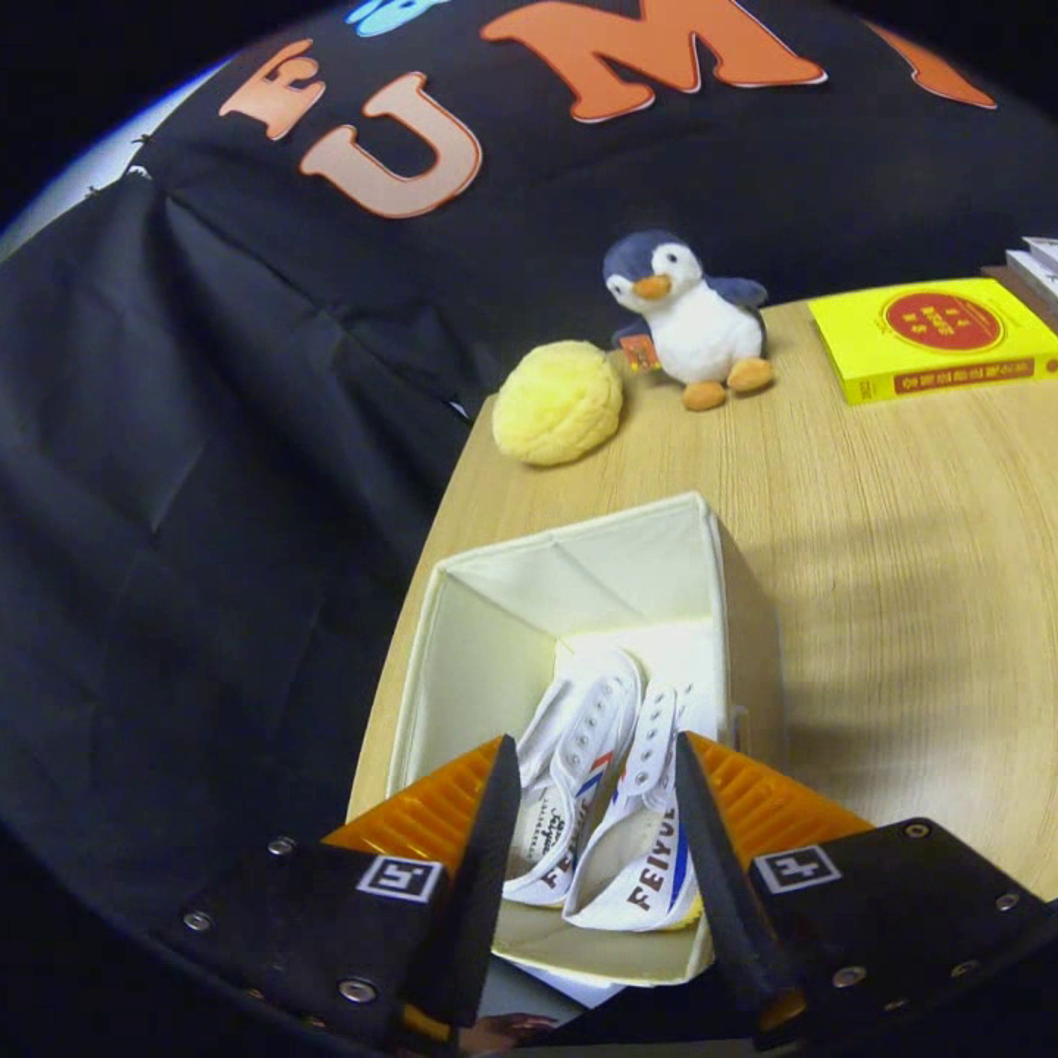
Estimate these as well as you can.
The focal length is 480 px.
the yellow lumpy toy span across: 142 millimeters.
which farther the yellow lumpy toy vs the box located at (634, 578): The yellow lumpy toy.
